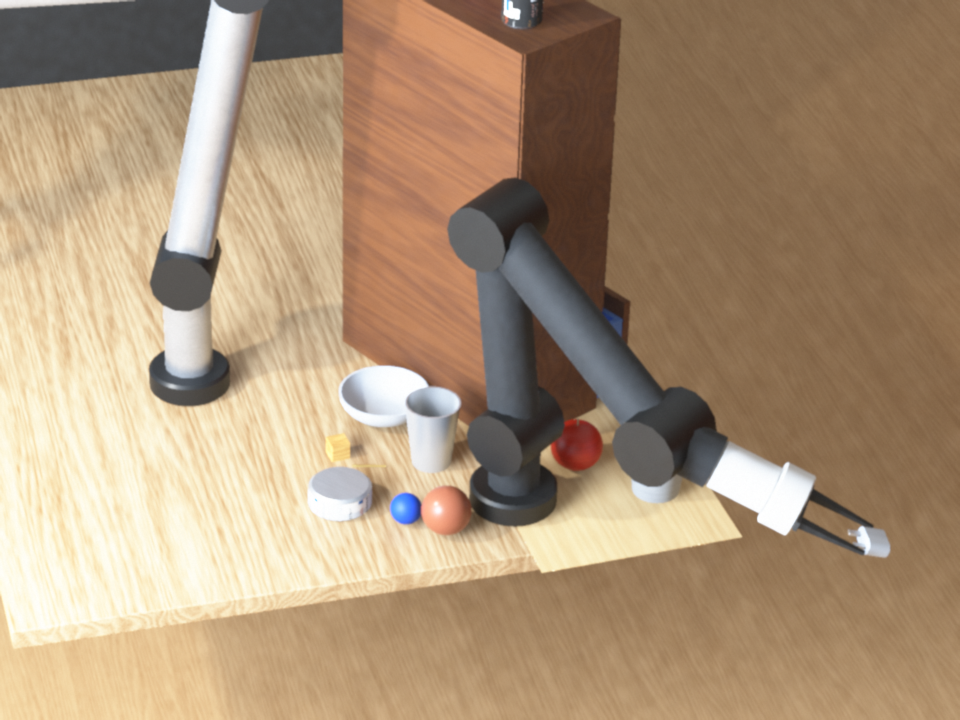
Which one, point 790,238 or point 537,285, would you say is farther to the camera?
point 790,238

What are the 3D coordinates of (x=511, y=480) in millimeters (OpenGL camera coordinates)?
(42, -161, -3824)

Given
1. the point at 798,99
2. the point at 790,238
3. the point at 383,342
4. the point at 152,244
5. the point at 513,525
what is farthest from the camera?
the point at 798,99

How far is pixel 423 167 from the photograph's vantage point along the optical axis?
3.893m

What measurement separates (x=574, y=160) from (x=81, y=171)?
1.102 m

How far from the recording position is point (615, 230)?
231.25 inches

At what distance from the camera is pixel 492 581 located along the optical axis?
489.5cm

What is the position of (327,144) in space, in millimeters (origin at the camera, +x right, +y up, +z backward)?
(-249, 352, -4690)

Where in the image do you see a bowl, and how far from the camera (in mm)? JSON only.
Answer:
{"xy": [379, 394], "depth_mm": 4080}

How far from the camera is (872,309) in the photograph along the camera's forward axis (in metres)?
5.650

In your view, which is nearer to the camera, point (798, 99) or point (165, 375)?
point (165, 375)

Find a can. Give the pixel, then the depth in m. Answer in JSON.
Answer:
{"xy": [340, 493], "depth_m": 3.833}

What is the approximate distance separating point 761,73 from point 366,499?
286.2 cm

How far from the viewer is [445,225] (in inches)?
153.62

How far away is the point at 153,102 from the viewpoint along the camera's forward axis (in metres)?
4.791

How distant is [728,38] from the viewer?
6.602m

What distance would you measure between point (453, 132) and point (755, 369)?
1.771m

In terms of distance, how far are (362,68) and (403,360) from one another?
441mm

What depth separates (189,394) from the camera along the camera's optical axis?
4.037 m
